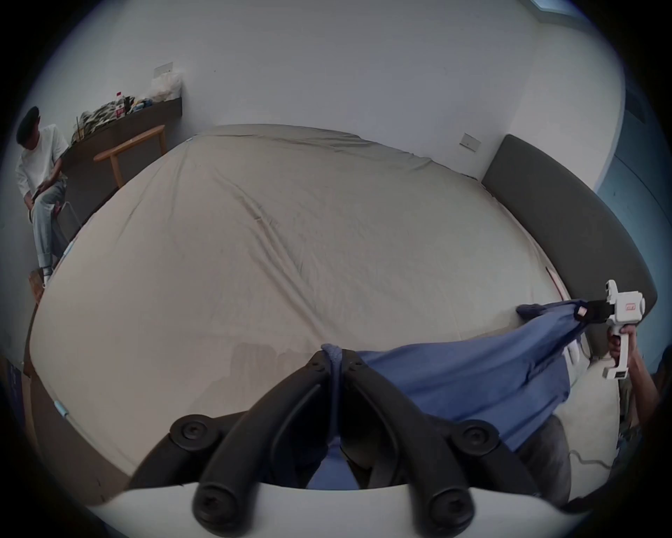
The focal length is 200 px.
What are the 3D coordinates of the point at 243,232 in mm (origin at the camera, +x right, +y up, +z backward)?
(-177, 71, -349)

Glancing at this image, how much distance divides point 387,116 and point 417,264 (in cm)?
108.3

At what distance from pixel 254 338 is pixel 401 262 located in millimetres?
299

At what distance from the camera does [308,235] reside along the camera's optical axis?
377 mm

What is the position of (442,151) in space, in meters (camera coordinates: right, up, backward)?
(0.732, 0.818, -1.097)

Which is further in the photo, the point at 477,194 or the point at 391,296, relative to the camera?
the point at 477,194

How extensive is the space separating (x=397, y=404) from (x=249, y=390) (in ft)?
0.657

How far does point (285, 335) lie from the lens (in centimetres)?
24.6

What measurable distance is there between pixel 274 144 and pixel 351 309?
76.4cm

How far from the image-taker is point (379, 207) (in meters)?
0.505

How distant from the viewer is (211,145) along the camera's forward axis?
2.099 ft

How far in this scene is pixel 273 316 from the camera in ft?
0.850

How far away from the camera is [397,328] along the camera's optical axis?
288 mm

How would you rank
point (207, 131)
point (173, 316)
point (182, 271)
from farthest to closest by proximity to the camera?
point (207, 131), point (182, 271), point (173, 316)

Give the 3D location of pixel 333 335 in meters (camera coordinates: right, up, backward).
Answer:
(-0.004, -0.089, -0.262)

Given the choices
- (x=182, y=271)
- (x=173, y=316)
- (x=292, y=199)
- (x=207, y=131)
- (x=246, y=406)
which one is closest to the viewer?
(x=246, y=406)

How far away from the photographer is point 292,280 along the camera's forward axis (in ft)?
0.997

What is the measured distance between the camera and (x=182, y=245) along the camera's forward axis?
29.8 centimetres

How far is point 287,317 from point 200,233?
24.5cm

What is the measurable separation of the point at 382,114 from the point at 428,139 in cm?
35.5

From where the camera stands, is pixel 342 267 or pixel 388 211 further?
pixel 388 211

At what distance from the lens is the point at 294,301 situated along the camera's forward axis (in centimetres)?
28.1

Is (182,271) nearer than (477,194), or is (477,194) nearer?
(182,271)
